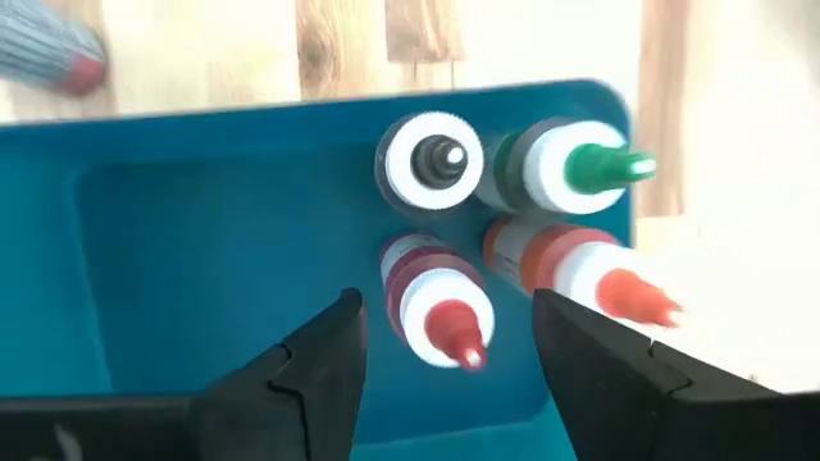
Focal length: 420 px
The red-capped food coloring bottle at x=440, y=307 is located 1.0 cm from the end effector's fingertips.
